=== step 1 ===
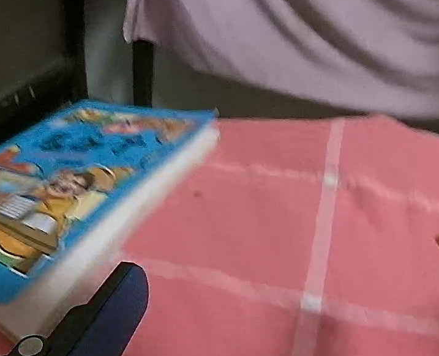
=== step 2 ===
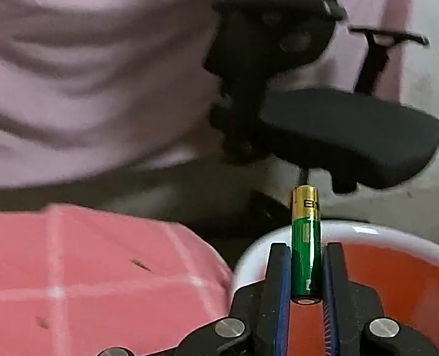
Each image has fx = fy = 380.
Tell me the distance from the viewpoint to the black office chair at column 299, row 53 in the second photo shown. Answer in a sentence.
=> The camera is 0.959 m from the black office chair at column 299, row 53 in the second photo shown.
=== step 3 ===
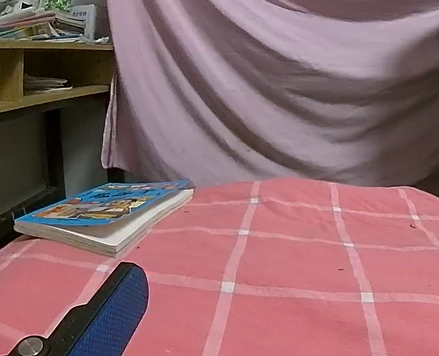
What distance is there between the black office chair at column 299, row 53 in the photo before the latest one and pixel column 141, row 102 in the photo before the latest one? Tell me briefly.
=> ~0.444 m
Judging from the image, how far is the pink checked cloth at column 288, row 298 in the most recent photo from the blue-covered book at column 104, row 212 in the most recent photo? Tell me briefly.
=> ~0.207 m
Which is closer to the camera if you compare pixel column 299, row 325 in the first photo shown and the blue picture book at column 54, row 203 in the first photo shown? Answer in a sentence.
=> The closer one is pixel column 299, row 325 in the first photo shown.
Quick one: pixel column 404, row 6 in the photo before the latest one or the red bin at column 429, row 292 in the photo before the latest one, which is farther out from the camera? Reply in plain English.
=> Pixel column 404, row 6 in the photo before the latest one, by depth.
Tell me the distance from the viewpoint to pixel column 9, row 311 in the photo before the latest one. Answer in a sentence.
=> Pixel column 9, row 311 in the photo before the latest one sits about 0.214 m away.
